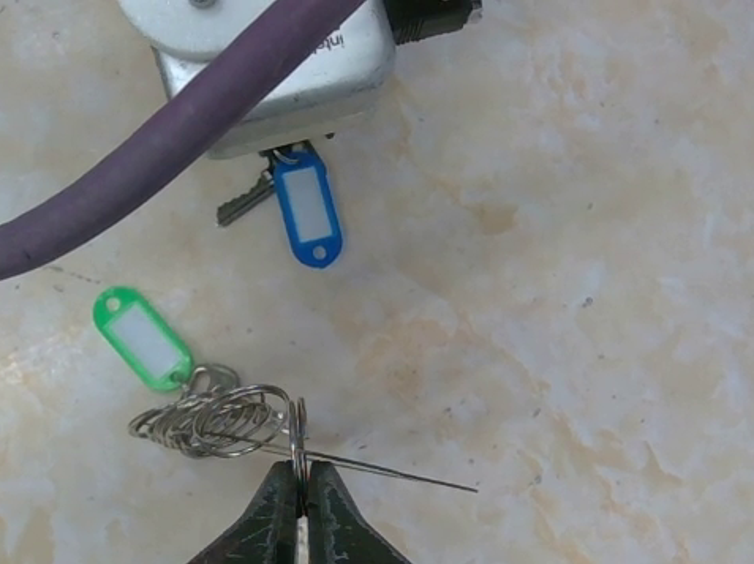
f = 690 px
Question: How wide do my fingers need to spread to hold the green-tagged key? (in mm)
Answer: 22mm

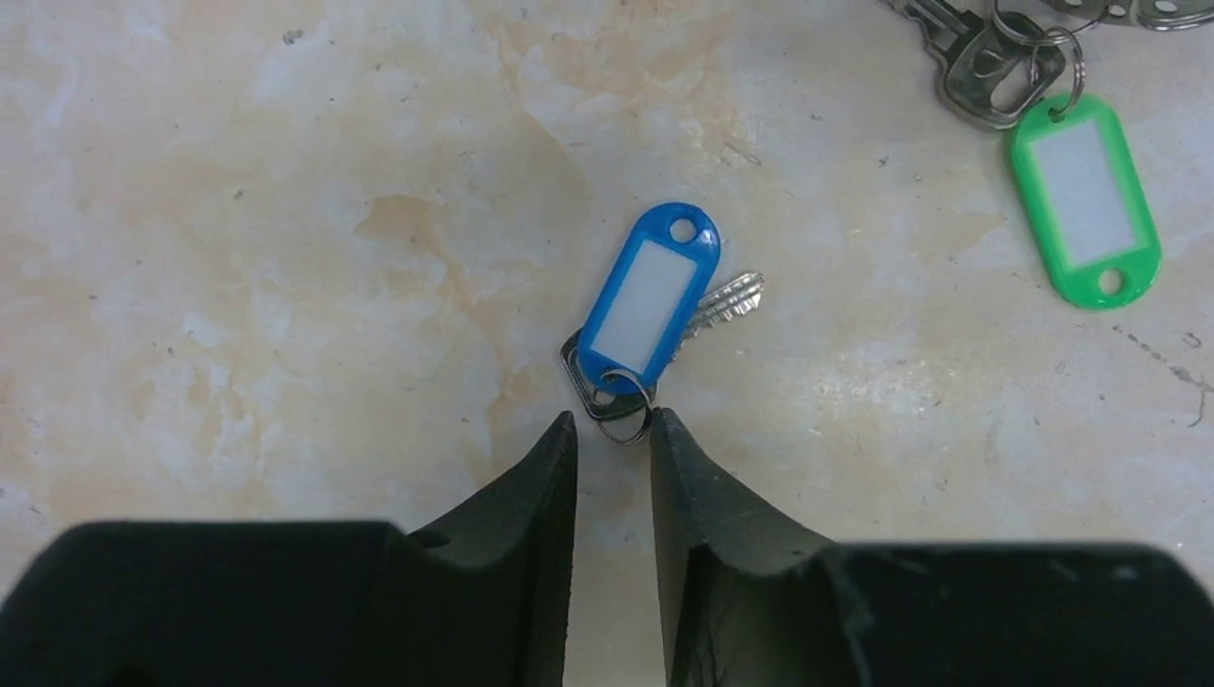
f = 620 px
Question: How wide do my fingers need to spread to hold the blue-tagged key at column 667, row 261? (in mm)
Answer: 22mm

